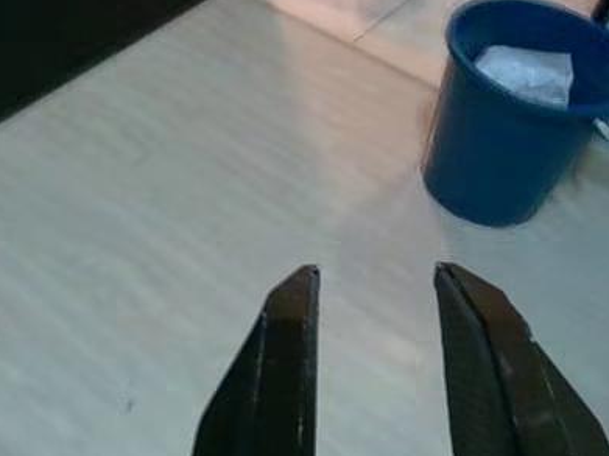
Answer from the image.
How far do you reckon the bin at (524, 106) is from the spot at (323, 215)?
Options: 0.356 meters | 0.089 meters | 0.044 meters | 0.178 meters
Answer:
0.356 meters
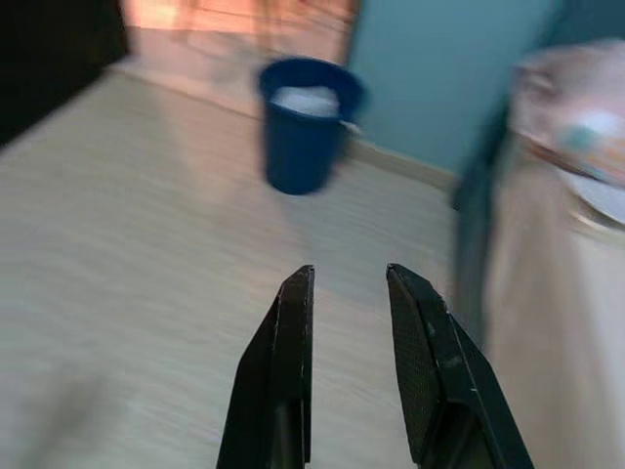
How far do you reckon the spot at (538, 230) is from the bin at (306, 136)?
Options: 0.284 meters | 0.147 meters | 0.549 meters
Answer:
0.549 meters
